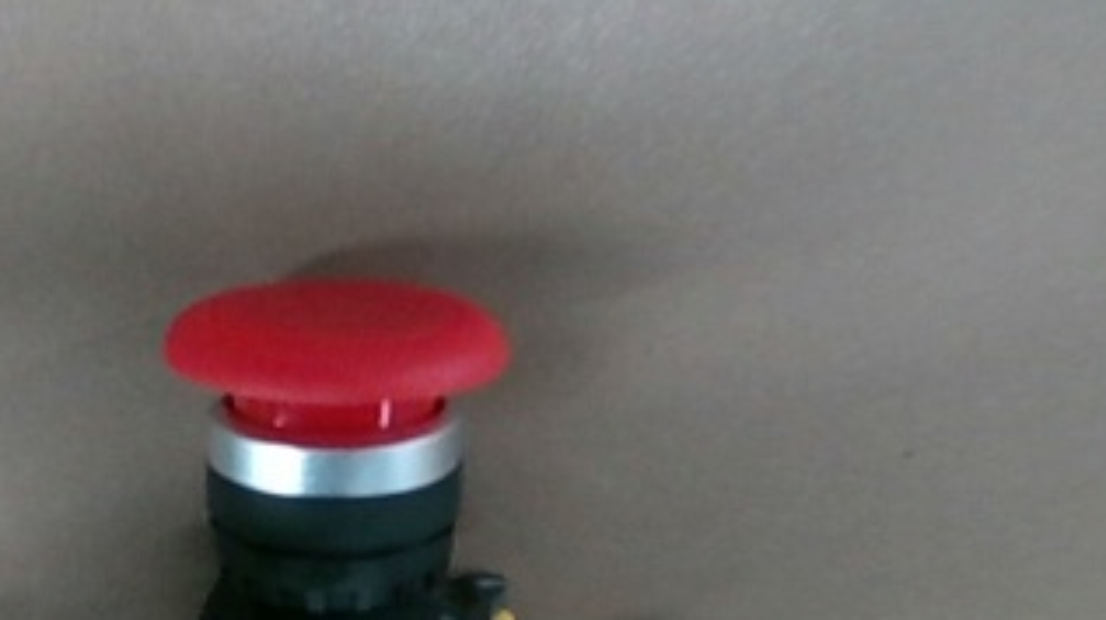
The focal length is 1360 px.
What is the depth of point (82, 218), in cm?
17.2
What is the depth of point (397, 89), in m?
0.170
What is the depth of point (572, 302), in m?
0.174
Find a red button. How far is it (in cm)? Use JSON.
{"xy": [313, 355], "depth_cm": 14.9}
